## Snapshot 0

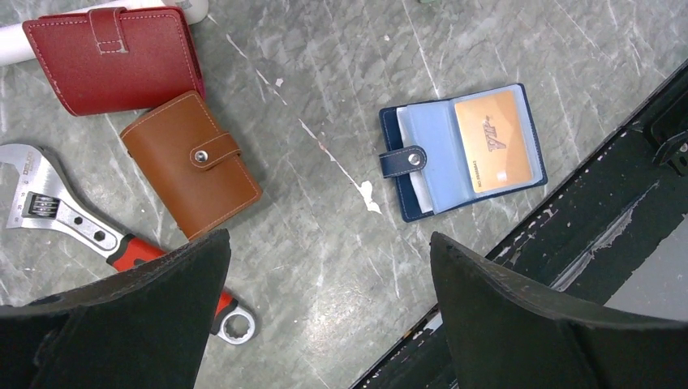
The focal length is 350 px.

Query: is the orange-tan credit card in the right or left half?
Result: Right.
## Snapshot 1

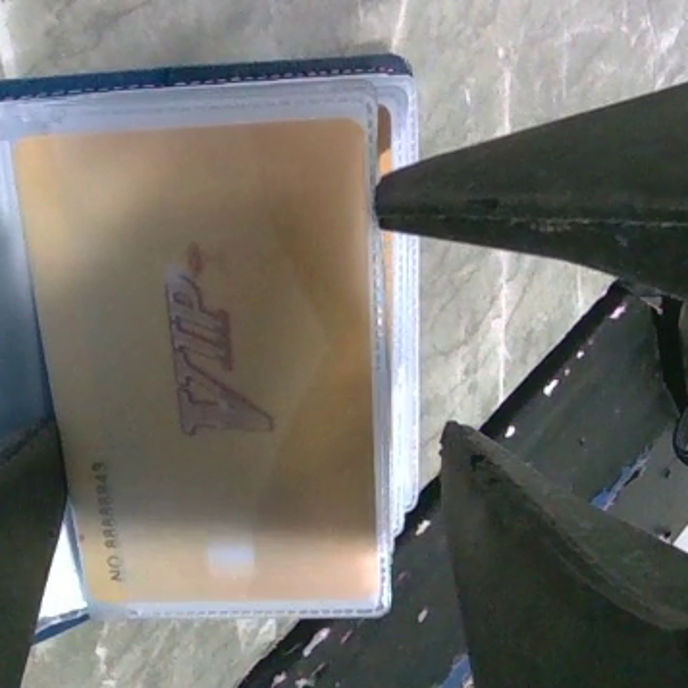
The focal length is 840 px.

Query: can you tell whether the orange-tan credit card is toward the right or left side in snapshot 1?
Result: Left.
